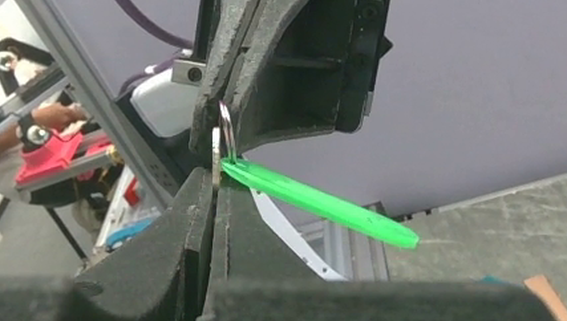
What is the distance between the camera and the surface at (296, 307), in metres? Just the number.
0.034
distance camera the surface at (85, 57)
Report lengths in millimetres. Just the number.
750
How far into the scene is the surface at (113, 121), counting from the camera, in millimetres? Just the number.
803
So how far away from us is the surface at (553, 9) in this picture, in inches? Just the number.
29.2
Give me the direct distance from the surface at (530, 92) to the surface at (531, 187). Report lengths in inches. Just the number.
5.6
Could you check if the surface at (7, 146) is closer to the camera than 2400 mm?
yes
